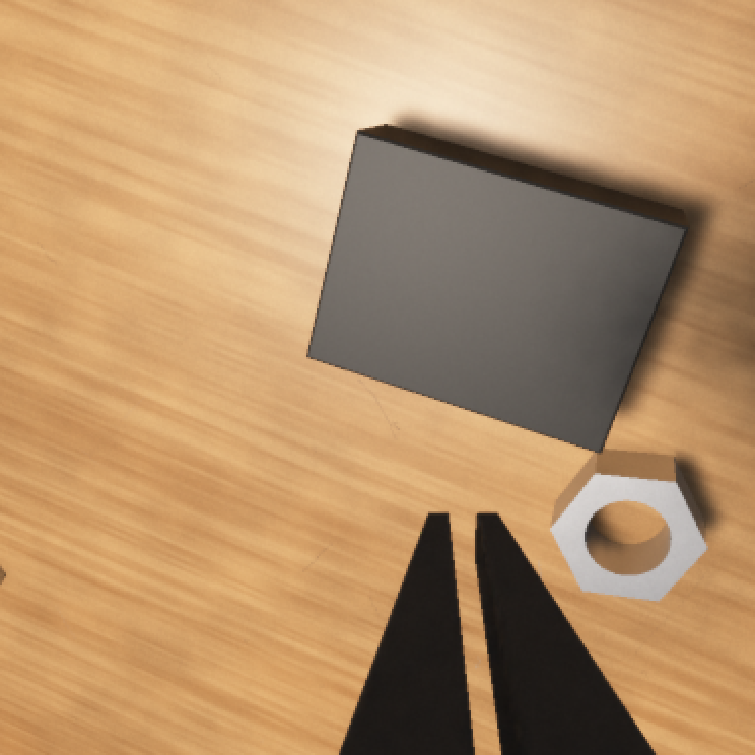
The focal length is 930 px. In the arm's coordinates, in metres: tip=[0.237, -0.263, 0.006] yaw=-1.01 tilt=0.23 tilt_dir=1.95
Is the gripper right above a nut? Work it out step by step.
Nut: at (618, 559)
Going straight down, the gripper lands at: (528, 356)
Error right in the picture ≈ 0.029 m
Error up in the picture ≈ -0.069 m
Picture right, in the arm's axes = (cos(yaw), sin(yaw)) = (cos(-1.01), sin(-1.01)) = (0.532, -0.847)
Picture up, in the arm's axes = (-sin(yaw), cos(yaw)) = (0.847, 0.532)
Move = error right · picture right + error up · picture up = 0.029 · (0.532, -0.847) + (-0.069) · (0.847, 0.532) = (-0.043, -0.061) m
Target = tip + move = (0.237, -0.263) + (-0.043, -0.061) = (0.194, -0.324) m
Length of the move = √((-0.043)² + (-0.061)²) = 0.075 m
Lined up (within 0.02 m)? 0.075 ≥ 0.02, so no
